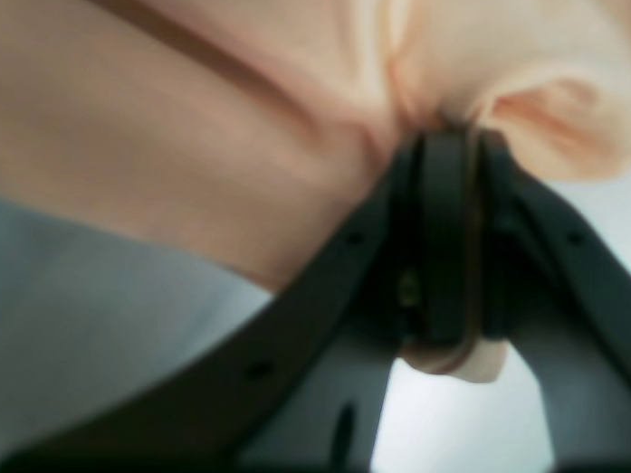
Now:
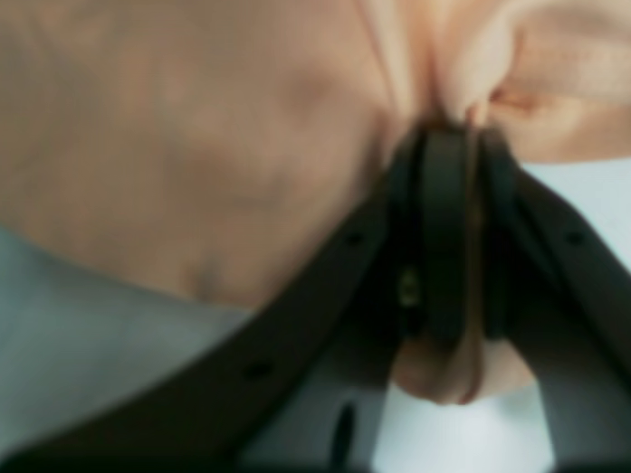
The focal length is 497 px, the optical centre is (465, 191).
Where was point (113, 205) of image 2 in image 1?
[21, 349]
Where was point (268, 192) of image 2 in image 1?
[151, 343]
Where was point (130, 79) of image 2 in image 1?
[51, 259]
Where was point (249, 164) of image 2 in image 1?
[138, 323]
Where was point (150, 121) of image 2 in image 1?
[63, 290]
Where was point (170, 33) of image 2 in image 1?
[87, 228]
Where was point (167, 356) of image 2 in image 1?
hidden
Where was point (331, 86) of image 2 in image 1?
[206, 273]
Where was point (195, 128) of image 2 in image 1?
[99, 296]
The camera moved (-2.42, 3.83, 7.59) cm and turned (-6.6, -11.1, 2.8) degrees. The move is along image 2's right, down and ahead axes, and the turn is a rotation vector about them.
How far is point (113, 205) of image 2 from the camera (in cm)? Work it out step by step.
In image 1: (21, 349)
Lens distortion: small
Corrected for the turn = (21, 349) rotated by (6.6, 11.1, -2.8) degrees = (185, 288)
Disparity in y = 288 - 205 = 83 px
Pixels from centre = 288 - 191 = 97 px
Depth = (focal length * move down - pixels from centre * move ahead) / disparity = (497 * 3.83 - 97 * 7.59) / 83 = (1903.51 - 736.23) / 83 = 1167.28 / 83 = 14.1 cm
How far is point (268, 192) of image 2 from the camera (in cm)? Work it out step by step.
In image 1: (151, 343)
Lens distortion: small
Corrected for the turn = (151, 343) rotated by (6.6, 11.1, -2.8) degrees = (284, 282)
Disparity in y = 282 - 192 = 90 px
Pixels from centre = 282 - 191 = 91 px
Depth = (focal length * move down - pixels from centre * move ahead) / disparity = (497 * 3.83 - 91 * 7.59) / 90 = (1903.51 - 690.69) / 90 = 1212.82 / 90 = 13.5 cm
